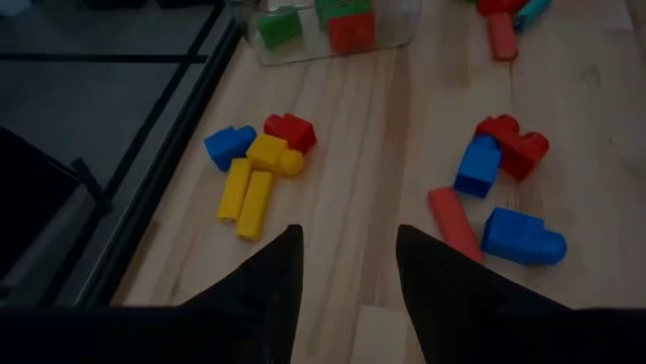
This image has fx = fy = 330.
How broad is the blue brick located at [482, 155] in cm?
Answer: 3.2 cm
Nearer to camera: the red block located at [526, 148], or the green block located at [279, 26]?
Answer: The red block
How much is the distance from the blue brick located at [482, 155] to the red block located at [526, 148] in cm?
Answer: 4.0 cm
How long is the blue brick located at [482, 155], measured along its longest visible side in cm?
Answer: 6.0 cm
